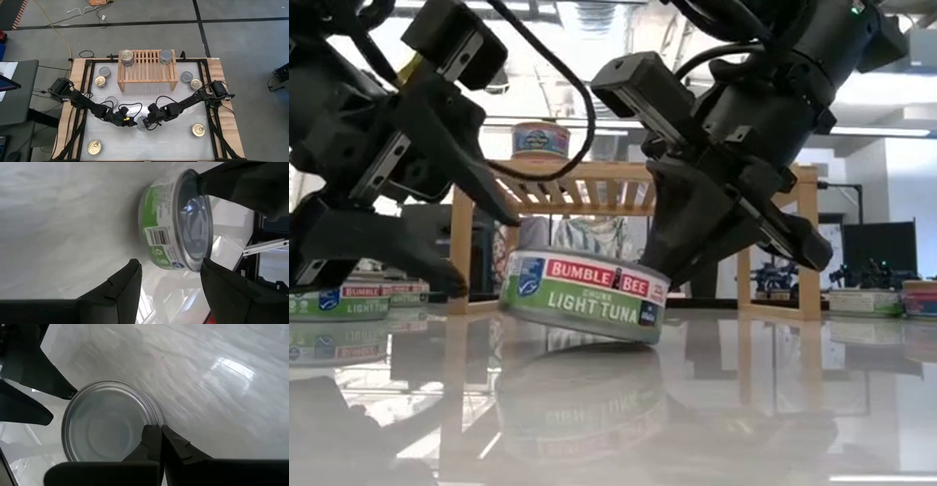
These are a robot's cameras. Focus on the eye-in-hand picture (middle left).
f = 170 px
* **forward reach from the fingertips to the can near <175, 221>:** 0.015 m.
